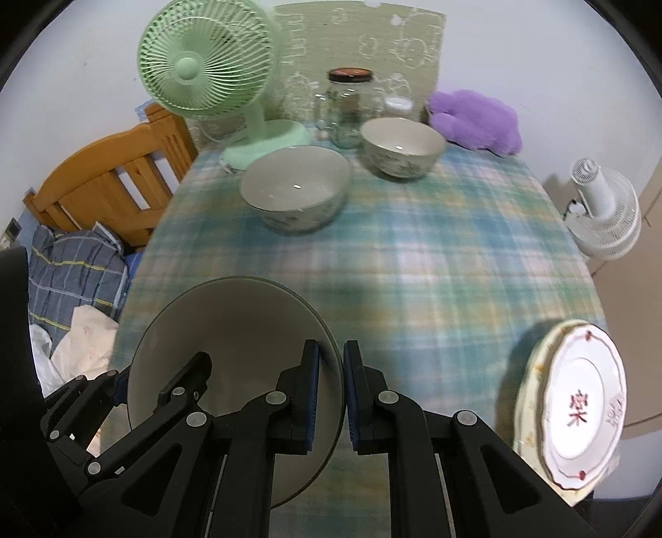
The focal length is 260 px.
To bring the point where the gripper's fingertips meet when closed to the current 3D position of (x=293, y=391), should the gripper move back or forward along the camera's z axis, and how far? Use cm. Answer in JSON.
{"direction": "back", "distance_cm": 4.7}

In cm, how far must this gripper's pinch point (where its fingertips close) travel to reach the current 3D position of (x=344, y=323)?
11.4

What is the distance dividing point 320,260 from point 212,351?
0.549ft

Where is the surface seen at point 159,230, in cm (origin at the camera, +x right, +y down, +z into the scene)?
(-26.5, -8.3, 32.7)

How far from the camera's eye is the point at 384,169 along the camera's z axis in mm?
321

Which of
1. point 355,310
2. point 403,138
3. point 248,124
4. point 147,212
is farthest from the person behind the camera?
point 147,212

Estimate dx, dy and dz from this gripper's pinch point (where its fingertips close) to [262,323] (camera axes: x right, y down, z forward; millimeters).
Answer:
(-37, -15, 5)

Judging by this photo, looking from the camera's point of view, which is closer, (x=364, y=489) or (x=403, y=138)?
(x=364, y=489)

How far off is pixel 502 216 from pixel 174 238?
483mm

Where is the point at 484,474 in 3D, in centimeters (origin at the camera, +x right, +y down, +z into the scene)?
(3.9, 4.7, 4.1)

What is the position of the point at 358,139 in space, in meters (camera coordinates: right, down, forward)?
(0.050, -0.245, 0.385)

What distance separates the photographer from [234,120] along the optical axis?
453 millimetres

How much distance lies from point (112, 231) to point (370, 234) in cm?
92.8

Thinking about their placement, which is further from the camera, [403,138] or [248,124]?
[248,124]

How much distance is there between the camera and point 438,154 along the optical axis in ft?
0.918

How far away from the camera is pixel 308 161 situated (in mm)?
292

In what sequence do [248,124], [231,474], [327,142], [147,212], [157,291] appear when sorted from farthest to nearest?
1. [147,212]
2. [327,142]
3. [248,124]
4. [157,291]
5. [231,474]

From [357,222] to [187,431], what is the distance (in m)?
0.288

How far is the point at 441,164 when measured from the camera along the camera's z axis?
1.222 feet

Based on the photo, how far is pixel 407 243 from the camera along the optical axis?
0.288 metres

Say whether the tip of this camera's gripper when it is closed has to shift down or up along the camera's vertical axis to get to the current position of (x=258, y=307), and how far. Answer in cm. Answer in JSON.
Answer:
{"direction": "up", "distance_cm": 2.4}

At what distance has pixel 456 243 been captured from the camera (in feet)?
0.939

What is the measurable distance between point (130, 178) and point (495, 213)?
856mm

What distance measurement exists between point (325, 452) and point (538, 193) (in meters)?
0.533

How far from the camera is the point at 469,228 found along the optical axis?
29.8 centimetres

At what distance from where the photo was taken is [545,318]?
22.6cm
